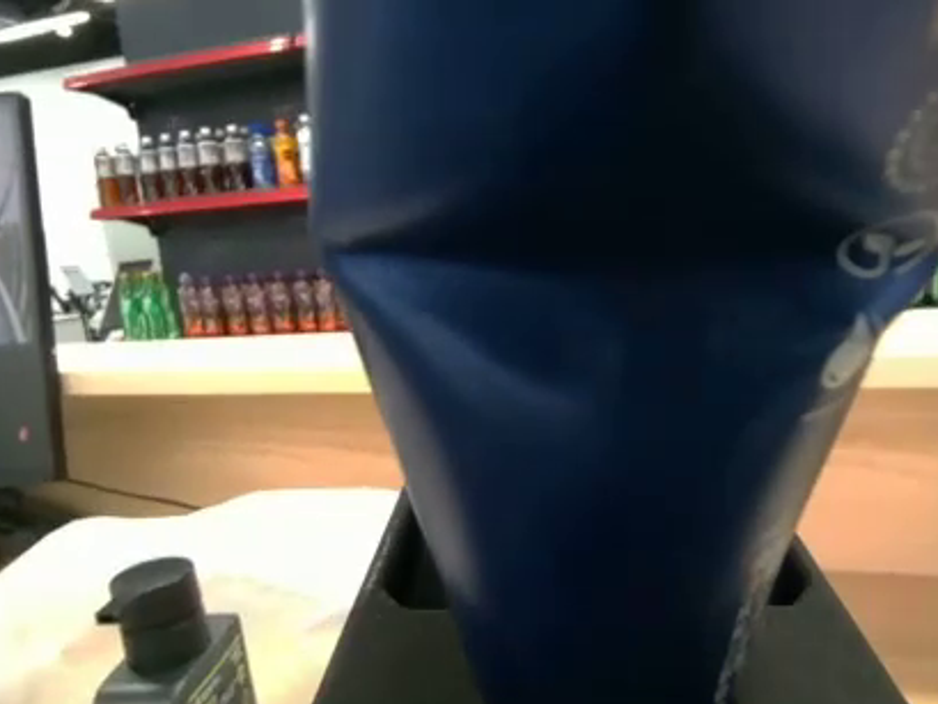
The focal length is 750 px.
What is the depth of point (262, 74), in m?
2.003
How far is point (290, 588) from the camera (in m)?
0.372
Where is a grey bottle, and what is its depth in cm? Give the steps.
Position in the image: (180, 700)
Edge pixels: (97, 691), (248, 664)
Size in the image = sqrt((248 - 97)^2 + (691 - 664)^2) = 153 px
True size: about 5.8 cm
Depth = focal length * true size / size in the image = 750 * 5.8 / 153 = 28.4 cm
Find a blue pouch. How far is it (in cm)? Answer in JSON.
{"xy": [634, 345], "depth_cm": 4.7}
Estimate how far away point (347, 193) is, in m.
0.048
